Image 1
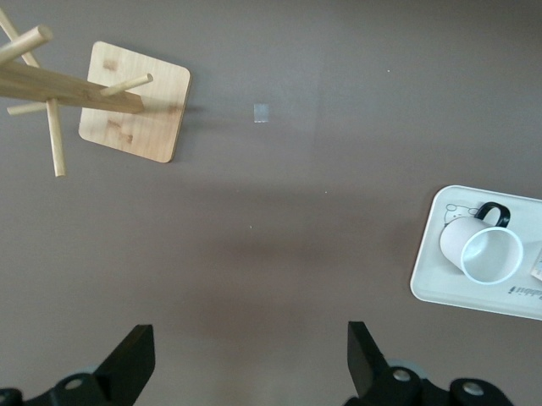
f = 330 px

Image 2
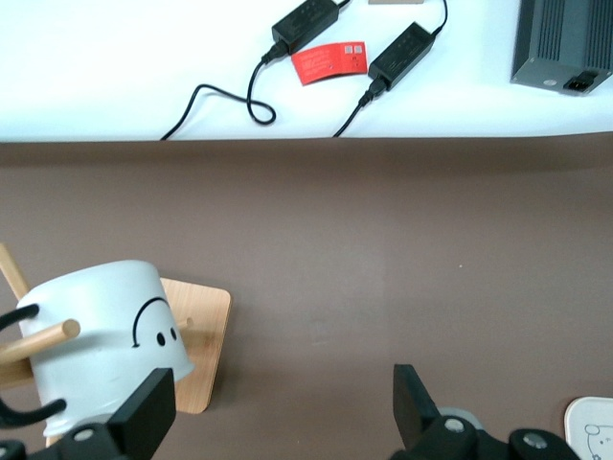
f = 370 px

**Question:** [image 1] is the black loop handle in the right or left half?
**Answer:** Right

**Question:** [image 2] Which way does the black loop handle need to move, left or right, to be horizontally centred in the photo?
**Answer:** Right

